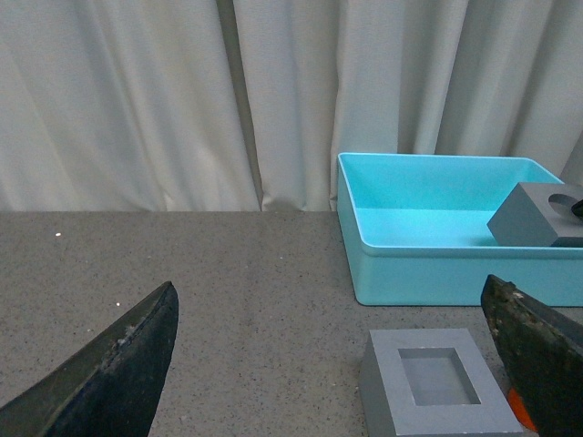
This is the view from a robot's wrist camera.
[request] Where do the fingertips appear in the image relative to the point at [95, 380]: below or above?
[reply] above
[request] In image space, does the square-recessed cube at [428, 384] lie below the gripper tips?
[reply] yes
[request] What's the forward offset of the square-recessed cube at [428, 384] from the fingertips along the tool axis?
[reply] about 11.0 cm
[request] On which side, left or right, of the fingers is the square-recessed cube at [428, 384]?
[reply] right
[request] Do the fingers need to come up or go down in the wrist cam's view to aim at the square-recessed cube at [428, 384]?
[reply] down
